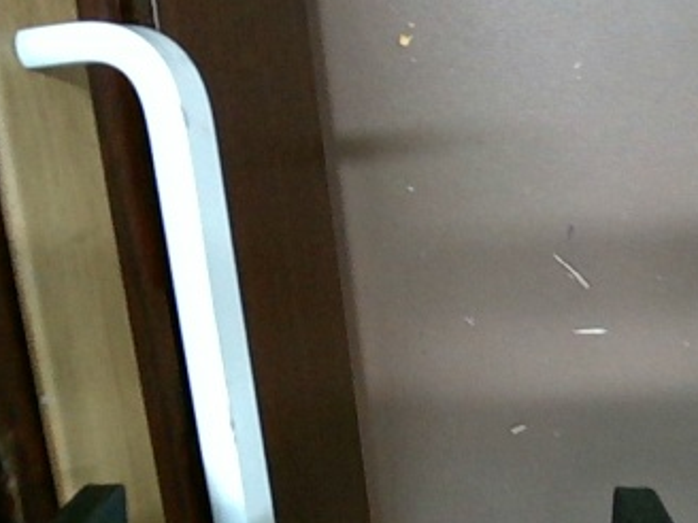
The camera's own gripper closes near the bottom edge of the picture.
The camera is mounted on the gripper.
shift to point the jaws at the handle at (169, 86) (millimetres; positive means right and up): [-36, 83]
